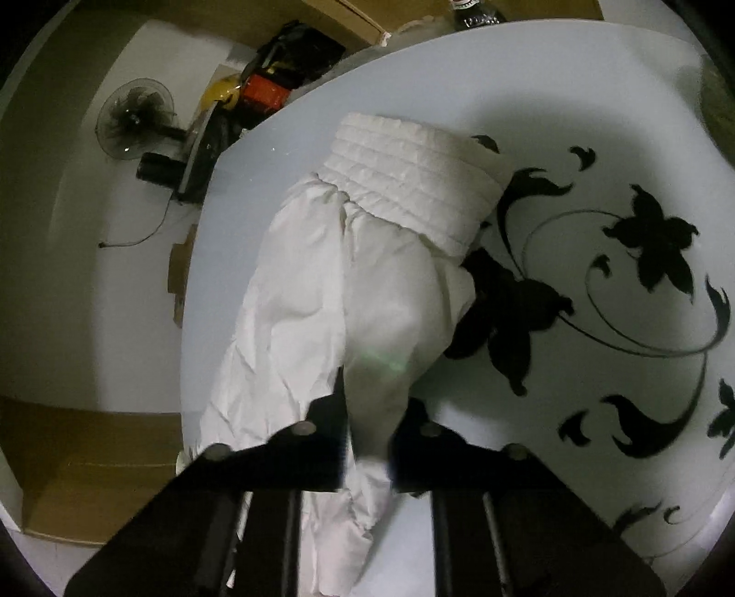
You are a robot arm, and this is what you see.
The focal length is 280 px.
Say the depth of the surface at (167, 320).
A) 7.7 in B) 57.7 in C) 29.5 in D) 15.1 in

B) 57.7 in

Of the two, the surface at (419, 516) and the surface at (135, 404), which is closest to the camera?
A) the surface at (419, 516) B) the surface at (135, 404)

A) the surface at (419, 516)

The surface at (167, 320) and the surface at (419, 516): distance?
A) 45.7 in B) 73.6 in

B) 73.6 in

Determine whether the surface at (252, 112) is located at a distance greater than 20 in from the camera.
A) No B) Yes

B) Yes

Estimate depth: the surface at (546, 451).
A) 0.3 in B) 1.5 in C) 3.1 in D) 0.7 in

C) 3.1 in

